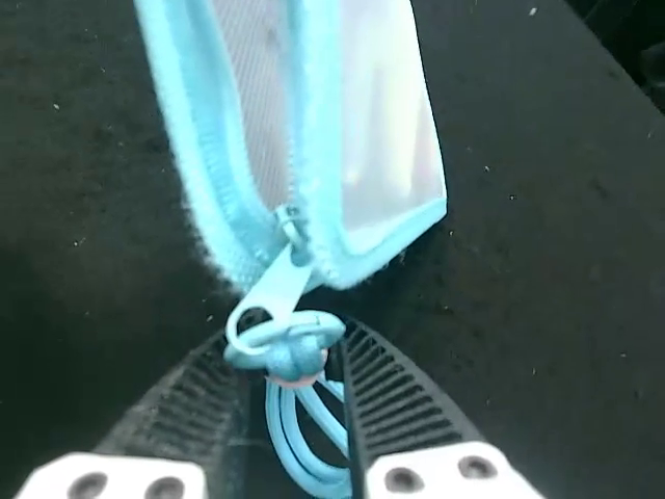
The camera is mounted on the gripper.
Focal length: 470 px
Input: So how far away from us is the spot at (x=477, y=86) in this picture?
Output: 31.5 cm.
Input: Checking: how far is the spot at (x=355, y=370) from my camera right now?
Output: 10.6 cm.
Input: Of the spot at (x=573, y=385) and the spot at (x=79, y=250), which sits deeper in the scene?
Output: The spot at (x=573, y=385).
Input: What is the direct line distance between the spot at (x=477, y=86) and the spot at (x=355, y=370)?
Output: 26.5 cm.
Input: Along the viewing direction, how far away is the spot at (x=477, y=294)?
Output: 25.5 cm.
